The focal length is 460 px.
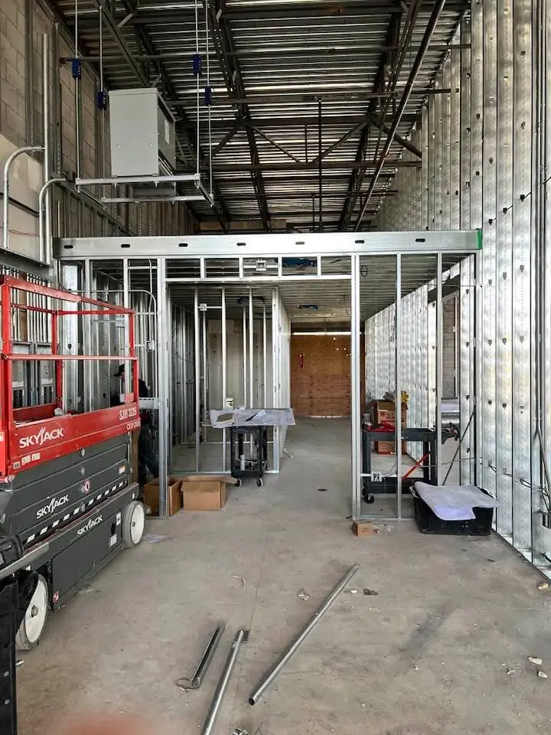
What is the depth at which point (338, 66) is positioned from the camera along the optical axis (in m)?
6.57

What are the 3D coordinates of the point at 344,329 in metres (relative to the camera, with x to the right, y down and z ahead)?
(2.50, -1.36, 16.66)

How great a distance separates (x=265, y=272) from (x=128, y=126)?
106 inches

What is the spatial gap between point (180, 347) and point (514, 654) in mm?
8826

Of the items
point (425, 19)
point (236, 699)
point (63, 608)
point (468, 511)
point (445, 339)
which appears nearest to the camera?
point (236, 699)

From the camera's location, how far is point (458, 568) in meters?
4.05

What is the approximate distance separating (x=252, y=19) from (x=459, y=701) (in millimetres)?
6773

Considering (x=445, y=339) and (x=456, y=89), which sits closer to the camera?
(x=456, y=89)

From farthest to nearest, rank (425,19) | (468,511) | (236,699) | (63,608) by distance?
1. (425,19)
2. (468,511)
3. (63,608)
4. (236,699)

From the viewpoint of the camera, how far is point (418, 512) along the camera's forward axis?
504cm

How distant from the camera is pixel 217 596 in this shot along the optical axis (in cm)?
359

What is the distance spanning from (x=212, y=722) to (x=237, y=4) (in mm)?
6732

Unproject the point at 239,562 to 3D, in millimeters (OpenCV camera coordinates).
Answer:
(-332, 1779, 4223)

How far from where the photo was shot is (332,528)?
5.08 m

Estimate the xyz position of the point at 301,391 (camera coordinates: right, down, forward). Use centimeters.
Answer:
(93, 85, 1630)

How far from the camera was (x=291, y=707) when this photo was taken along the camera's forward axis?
94.0 inches

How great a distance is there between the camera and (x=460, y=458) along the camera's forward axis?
5.55 meters

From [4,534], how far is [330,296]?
23.9 ft

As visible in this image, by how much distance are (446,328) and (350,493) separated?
625cm

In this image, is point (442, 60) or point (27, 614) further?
point (442, 60)

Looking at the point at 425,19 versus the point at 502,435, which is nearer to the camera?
the point at 502,435

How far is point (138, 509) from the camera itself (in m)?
4.57

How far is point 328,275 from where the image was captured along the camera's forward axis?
17.6 ft
